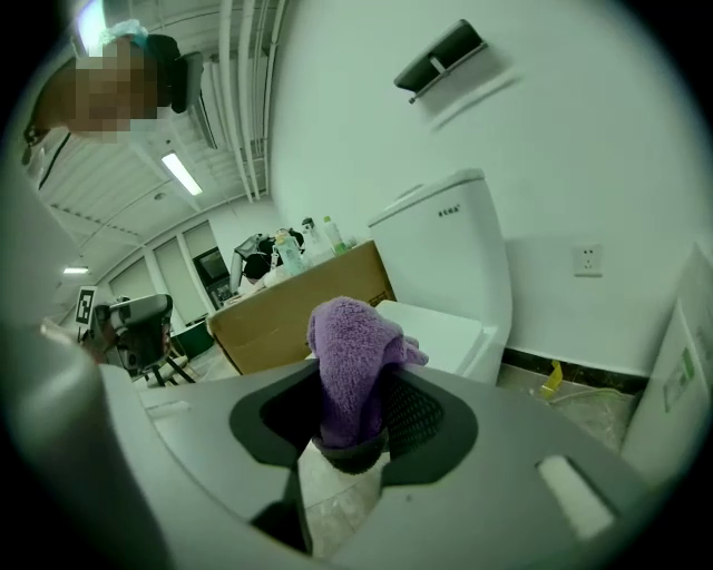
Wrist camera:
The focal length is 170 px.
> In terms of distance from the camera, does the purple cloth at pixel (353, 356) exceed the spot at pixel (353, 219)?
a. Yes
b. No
b
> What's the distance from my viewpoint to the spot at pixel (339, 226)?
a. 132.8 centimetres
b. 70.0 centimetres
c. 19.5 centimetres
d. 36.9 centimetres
a
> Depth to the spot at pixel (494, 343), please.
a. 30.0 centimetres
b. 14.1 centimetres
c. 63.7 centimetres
a
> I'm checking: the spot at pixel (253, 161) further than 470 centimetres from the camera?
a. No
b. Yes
a
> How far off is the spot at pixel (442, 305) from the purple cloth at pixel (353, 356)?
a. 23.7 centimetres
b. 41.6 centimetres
b
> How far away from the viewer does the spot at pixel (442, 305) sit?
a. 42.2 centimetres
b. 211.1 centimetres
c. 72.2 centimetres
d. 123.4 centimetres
a
